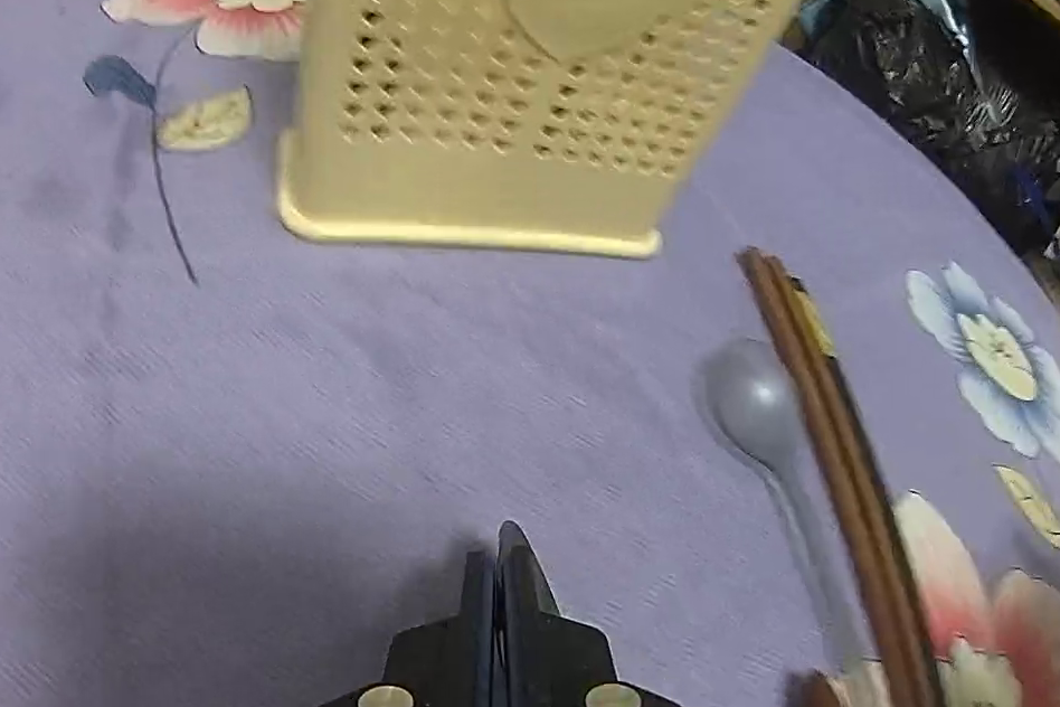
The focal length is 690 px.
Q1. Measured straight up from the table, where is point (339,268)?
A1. about 0 mm

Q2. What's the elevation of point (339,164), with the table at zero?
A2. about 25 mm

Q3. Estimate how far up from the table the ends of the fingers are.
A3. about 19 mm

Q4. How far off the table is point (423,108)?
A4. about 45 mm

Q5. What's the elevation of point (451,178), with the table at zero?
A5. about 23 mm

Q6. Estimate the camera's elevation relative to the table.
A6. about 139 mm

